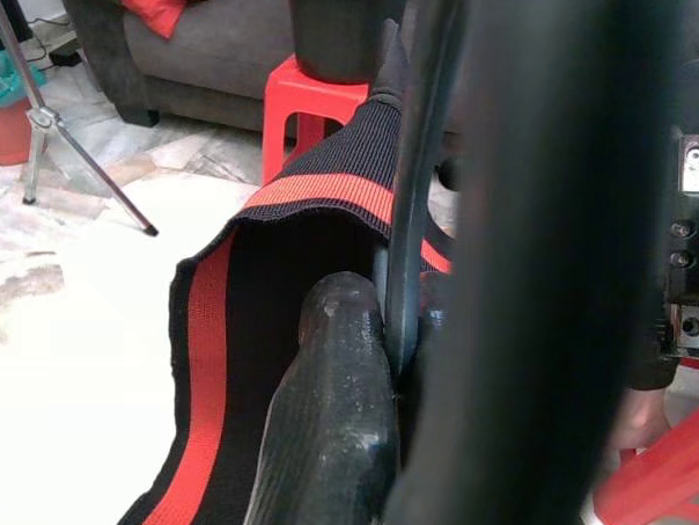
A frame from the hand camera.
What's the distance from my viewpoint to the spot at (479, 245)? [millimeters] About 67 mm
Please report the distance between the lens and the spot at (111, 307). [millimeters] About 1031 mm
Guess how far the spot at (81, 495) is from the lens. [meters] About 0.77 m
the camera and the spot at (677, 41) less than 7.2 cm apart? Yep
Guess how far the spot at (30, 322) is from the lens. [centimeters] About 99 cm
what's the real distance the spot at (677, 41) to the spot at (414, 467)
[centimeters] About 7 cm
